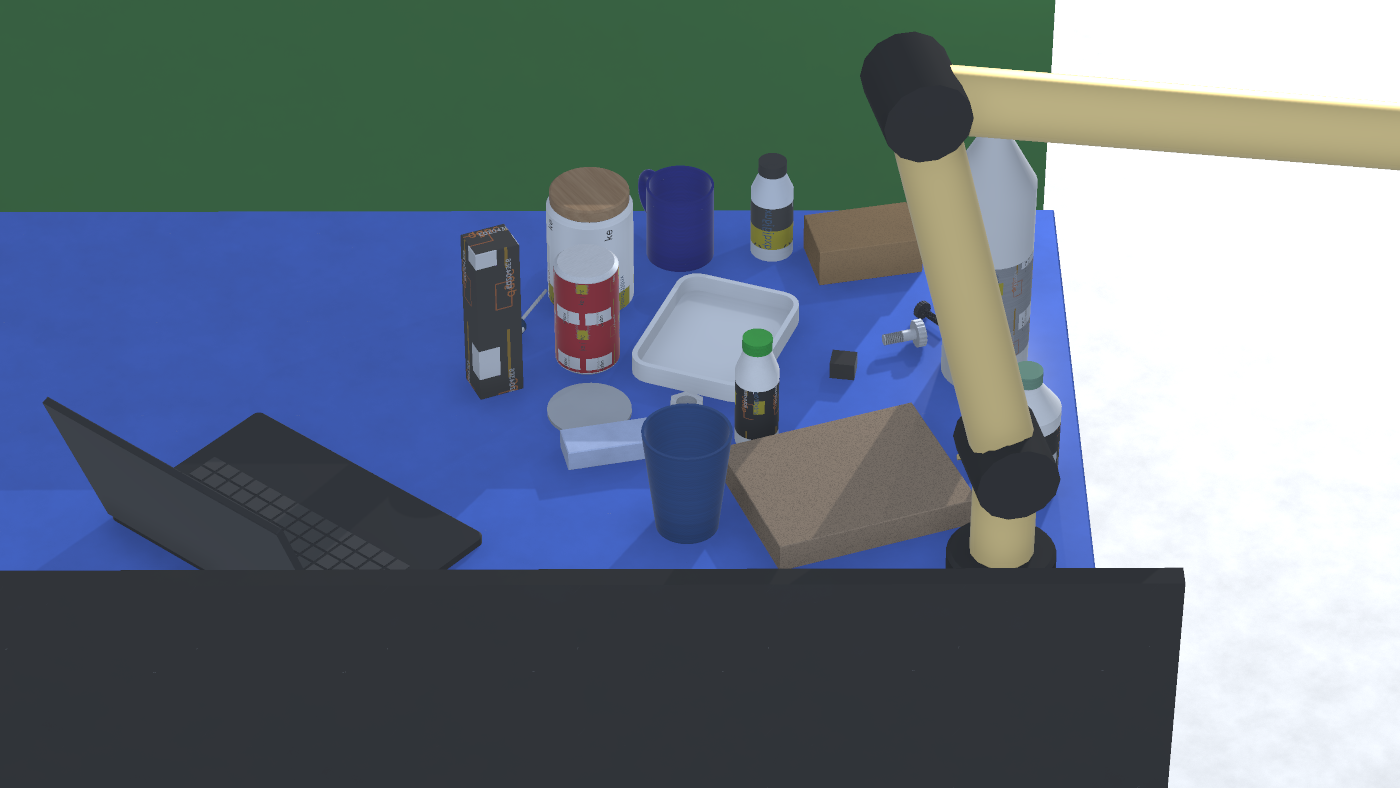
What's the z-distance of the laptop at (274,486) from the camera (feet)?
It's roughly 14.3 feet from the lens.

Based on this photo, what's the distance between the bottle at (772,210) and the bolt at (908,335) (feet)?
It comes to 0.7 feet.

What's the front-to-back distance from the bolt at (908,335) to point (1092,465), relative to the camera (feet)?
Around 3.8 feet deeper.

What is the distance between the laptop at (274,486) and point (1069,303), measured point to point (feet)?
About 6.1 feet.

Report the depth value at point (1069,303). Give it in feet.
Its depth is about 19.6 feet.

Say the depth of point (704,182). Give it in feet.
About 15.3 feet from the camera.

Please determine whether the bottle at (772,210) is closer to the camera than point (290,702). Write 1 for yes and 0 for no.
0

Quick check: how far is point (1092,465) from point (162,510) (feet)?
Around 5.9 feet.

